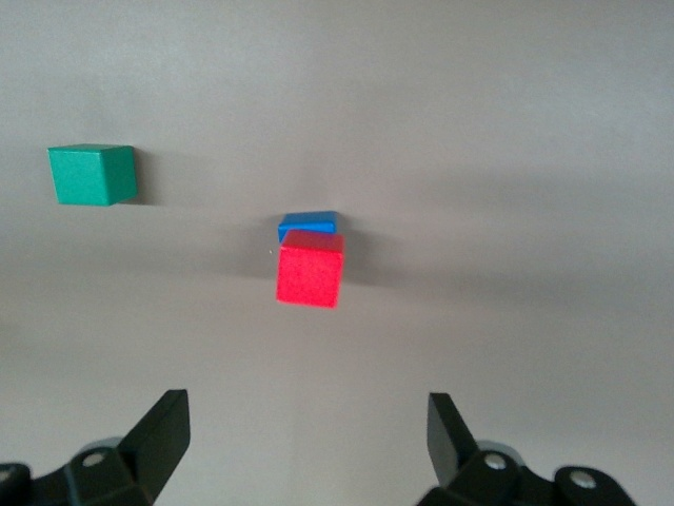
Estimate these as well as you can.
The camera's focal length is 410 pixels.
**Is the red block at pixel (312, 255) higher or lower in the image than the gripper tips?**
higher

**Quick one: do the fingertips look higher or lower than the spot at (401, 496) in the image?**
higher

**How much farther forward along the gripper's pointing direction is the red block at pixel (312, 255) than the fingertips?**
16.1 centimeters

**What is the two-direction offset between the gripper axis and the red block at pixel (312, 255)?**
left 0.9 centimeters, up 4.1 centimeters

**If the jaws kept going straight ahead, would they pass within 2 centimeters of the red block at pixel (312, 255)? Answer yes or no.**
no

